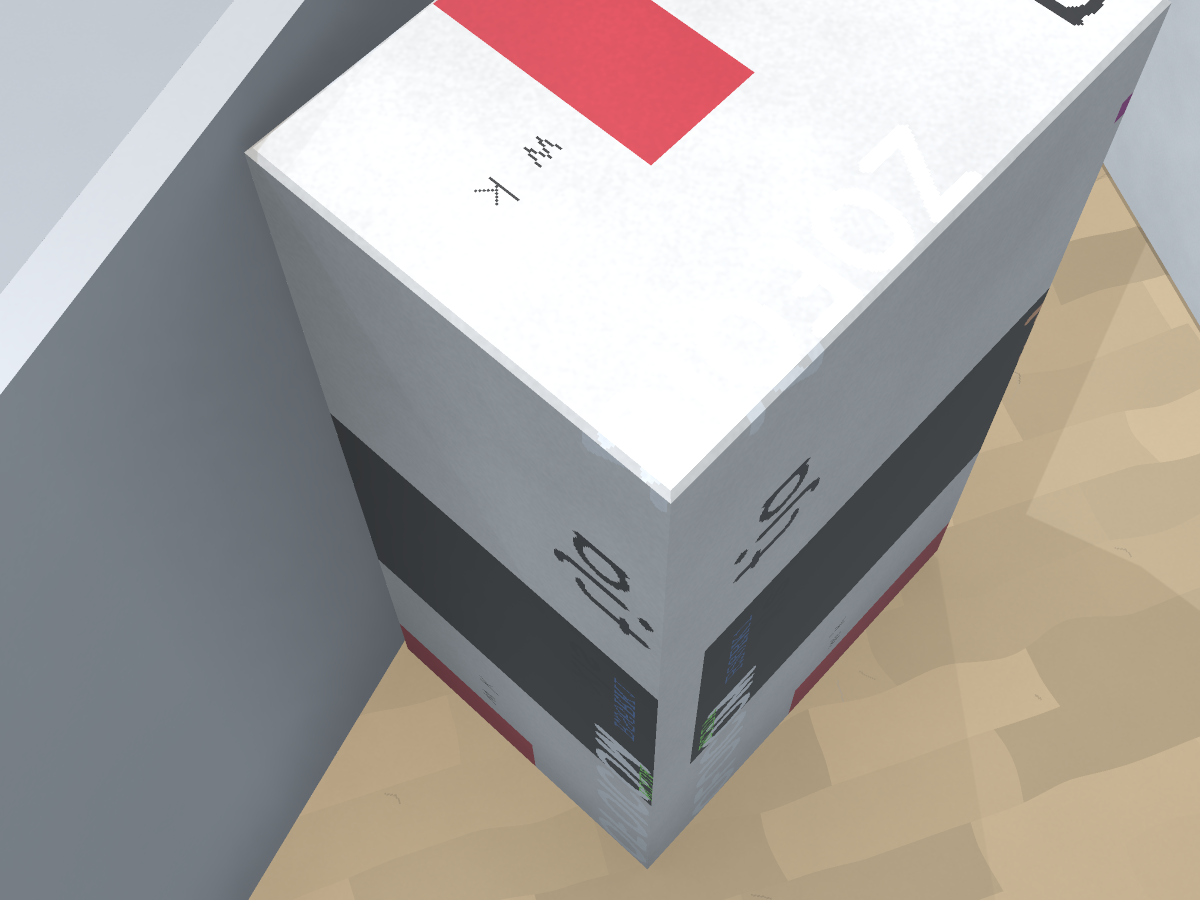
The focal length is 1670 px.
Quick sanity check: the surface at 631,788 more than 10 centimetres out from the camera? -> Yes.
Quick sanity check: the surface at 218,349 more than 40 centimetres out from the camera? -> No.
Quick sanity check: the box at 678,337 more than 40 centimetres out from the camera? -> No.
